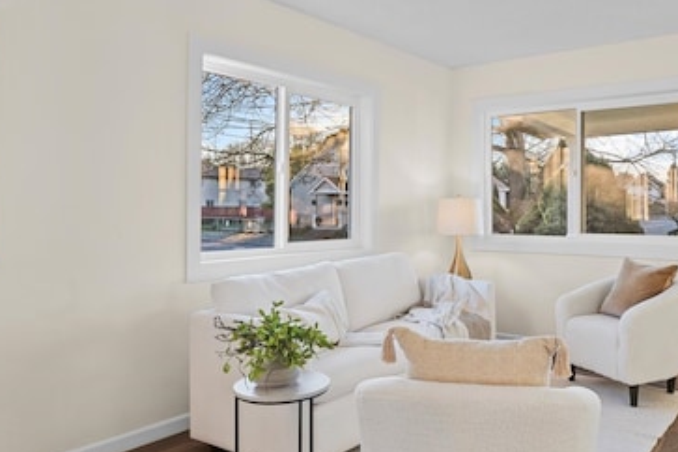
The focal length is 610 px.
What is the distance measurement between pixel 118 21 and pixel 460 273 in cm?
307

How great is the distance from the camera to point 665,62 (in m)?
4.16

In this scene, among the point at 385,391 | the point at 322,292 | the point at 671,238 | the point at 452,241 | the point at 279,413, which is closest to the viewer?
the point at 385,391

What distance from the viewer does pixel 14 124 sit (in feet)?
9.11

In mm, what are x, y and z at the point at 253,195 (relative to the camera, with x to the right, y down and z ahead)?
(-530, -201, 3993)

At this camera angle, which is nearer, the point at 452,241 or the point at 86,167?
the point at 86,167

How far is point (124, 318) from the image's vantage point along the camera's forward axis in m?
3.17

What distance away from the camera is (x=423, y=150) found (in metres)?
5.12

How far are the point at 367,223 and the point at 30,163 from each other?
2.41 metres

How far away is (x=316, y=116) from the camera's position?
4404 millimetres

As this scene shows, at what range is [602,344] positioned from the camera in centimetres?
354

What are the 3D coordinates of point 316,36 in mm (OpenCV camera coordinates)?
(-138, -1292, 4144)

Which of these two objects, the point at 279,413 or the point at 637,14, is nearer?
the point at 279,413

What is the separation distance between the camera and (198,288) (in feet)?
11.5

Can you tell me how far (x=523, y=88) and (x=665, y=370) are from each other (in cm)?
256

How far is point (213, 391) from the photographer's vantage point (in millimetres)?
2970

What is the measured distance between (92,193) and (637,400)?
10.4 ft

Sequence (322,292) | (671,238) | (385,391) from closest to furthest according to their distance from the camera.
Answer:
1. (385,391)
2. (322,292)
3. (671,238)

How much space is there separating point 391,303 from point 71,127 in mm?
2110

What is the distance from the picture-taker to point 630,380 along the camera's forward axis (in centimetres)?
336

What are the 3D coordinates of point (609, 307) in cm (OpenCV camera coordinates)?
(180, 54, 384)

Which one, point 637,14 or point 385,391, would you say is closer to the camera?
point 385,391

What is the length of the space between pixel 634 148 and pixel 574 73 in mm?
767
